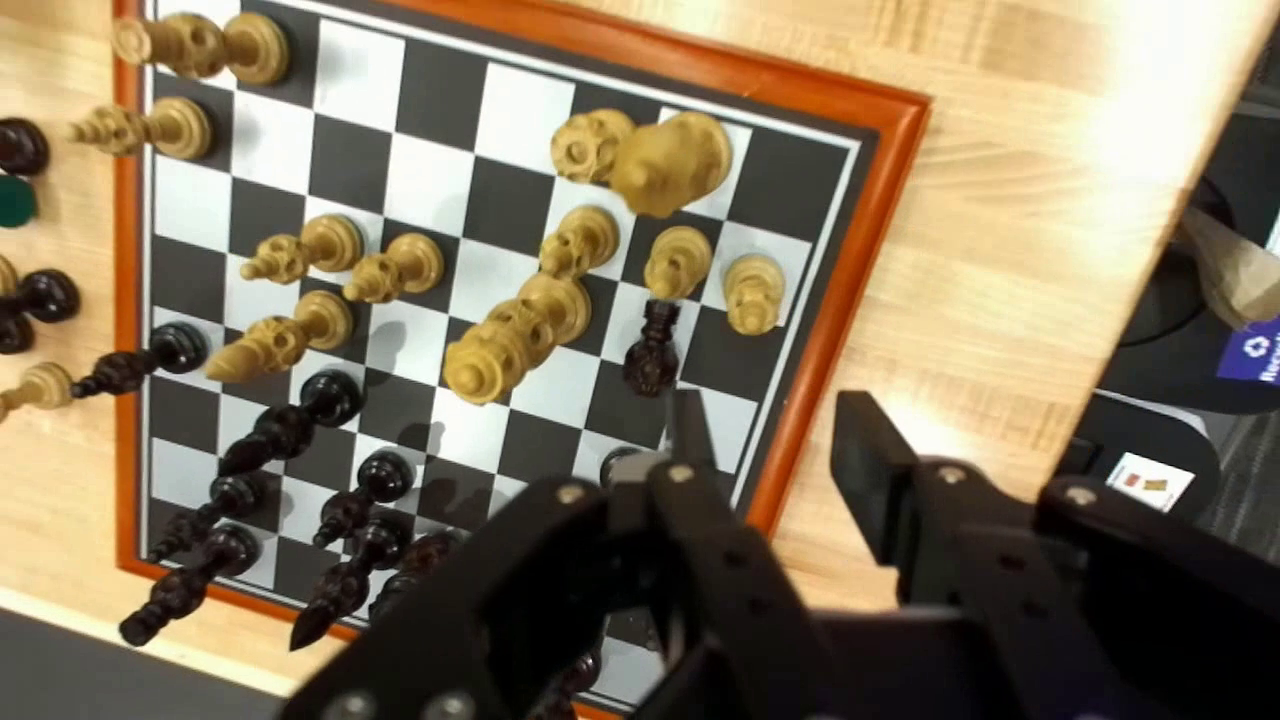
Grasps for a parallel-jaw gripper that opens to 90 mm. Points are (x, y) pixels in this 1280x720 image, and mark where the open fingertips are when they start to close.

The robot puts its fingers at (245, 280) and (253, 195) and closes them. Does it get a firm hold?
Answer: No

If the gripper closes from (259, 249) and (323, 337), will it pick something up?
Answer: No

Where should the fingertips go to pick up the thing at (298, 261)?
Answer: [[290, 297], [303, 214]]

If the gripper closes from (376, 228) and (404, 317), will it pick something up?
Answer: Yes

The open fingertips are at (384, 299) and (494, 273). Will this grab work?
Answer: No

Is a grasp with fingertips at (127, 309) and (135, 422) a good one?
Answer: Yes

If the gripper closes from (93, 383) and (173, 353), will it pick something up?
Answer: Yes

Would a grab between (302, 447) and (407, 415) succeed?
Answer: No

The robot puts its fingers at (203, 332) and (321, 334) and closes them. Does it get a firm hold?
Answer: Yes

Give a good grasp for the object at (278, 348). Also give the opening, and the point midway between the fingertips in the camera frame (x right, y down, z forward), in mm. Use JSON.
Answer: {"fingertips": [[232, 310], [299, 378]], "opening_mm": 41, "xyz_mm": [-166, -7, 325]}

